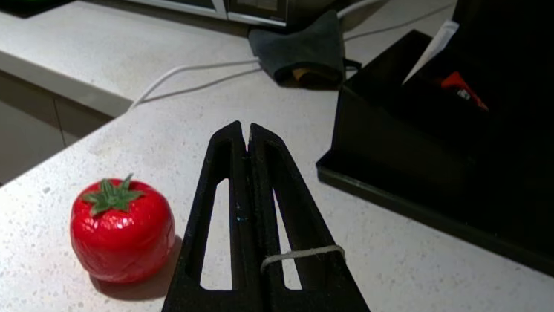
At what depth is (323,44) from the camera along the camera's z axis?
630mm

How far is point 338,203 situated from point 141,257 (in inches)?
7.50

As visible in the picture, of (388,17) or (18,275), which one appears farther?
(388,17)

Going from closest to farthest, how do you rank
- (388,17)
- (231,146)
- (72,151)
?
1. (231,146)
2. (72,151)
3. (388,17)

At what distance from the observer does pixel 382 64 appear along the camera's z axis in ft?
1.564

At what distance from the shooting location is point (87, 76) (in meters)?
0.621

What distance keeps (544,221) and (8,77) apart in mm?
765

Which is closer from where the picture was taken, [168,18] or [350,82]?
[350,82]

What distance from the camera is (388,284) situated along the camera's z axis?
1.223 feet

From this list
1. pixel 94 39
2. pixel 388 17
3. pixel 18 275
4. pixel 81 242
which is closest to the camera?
pixel 81 242

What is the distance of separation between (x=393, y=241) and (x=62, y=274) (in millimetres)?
266

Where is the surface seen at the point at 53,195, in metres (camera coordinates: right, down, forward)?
(-0.208, 0.037, 0.427)

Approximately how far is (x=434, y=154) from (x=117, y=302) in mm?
270

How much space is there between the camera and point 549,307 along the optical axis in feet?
1.202

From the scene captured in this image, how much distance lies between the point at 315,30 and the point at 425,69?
20.5 centimetres

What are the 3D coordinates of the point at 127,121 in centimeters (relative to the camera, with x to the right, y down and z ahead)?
(-17.2, -3.9, 53.8)

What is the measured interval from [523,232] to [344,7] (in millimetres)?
488

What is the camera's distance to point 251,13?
27.24 inches

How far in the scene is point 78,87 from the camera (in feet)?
2.037

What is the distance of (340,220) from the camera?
425mm

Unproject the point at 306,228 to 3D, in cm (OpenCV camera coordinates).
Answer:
(0.6, 1.5, 10.1)

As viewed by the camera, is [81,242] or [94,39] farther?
[94,39]

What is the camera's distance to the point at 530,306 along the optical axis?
0.365m
